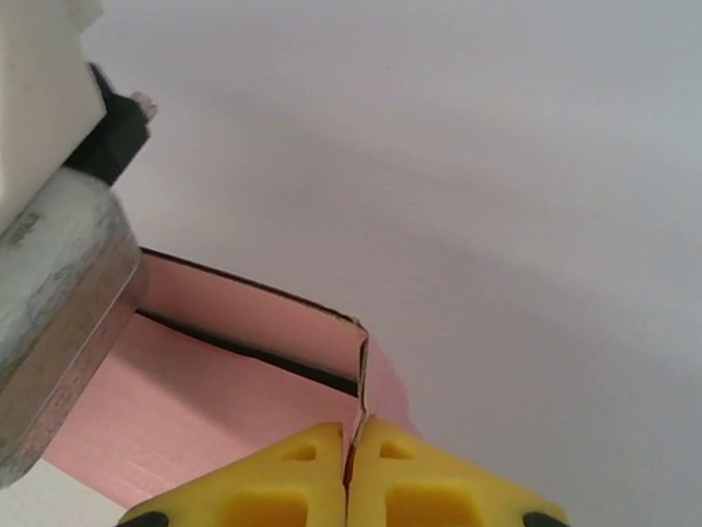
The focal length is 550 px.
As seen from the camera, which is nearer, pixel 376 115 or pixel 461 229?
pixel 461 229

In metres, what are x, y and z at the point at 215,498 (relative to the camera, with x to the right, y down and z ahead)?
(-0.017, 0.029, 0.069)

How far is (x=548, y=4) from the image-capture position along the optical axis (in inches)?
12.80

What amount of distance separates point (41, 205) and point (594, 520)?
0.622 feet

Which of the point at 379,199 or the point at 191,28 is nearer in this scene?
the point at 379,199

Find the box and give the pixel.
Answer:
(238, 327)

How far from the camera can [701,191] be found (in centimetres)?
23.8

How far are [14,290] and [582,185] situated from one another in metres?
0.241

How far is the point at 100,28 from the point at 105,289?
433 mm

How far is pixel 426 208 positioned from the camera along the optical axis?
0.266 meters

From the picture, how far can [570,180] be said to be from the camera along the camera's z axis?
10.10 inches

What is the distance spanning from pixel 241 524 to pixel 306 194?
22.7 centimetres

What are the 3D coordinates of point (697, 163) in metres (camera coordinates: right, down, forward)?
(0.156, -0.045, 0.246)

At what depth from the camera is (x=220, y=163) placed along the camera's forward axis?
0.315 meters

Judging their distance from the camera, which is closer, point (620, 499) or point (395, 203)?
point (620, 499)

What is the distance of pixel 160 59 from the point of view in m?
0.387

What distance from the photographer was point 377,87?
31.9cm

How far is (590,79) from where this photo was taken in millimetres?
287
